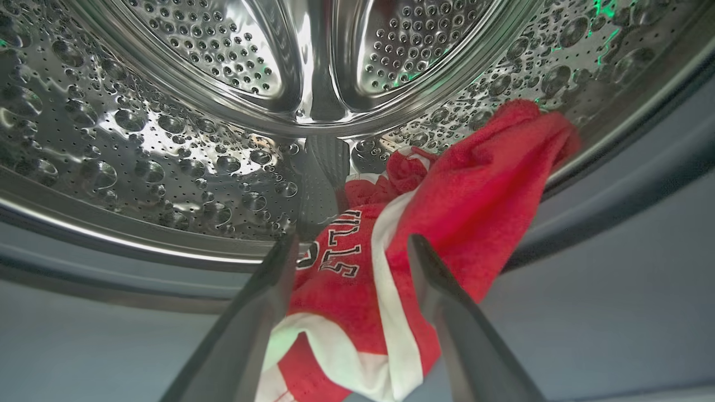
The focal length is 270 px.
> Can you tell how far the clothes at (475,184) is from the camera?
Roughly 0.131 m from the viewpoint.
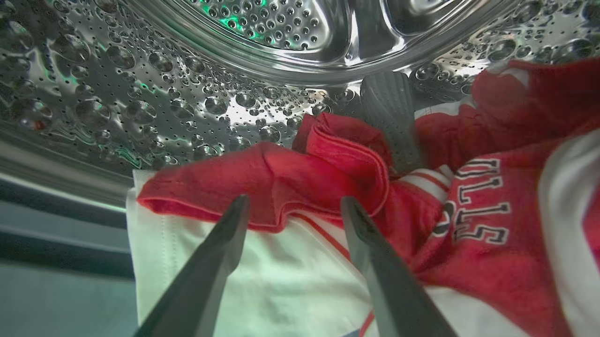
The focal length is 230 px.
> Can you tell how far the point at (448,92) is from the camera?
Roughly 0.253 m from the viewpoint.
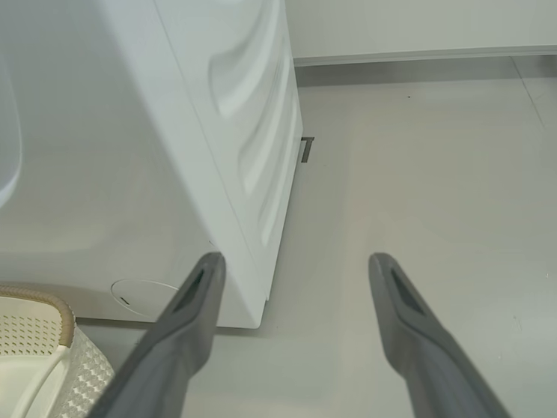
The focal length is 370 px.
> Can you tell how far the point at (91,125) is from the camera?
Roughly 0.246 m from the viewpoint.
